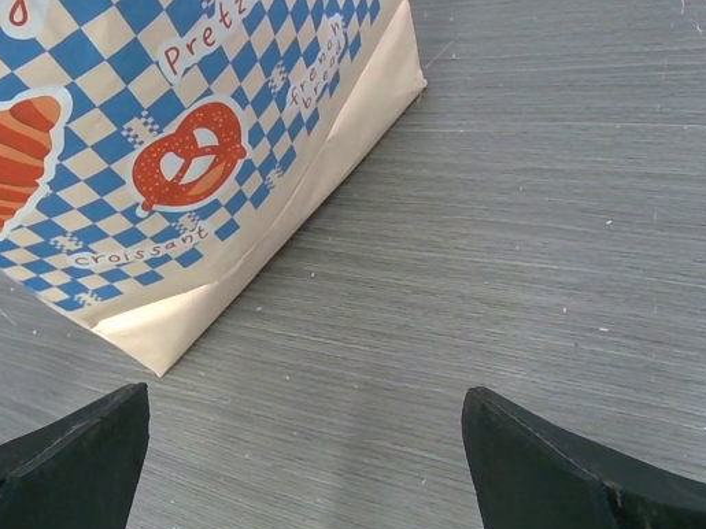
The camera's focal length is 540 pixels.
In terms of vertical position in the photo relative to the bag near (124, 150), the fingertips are further down.
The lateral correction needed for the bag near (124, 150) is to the left.
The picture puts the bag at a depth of 8 inches.
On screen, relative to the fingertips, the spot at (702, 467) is lower.
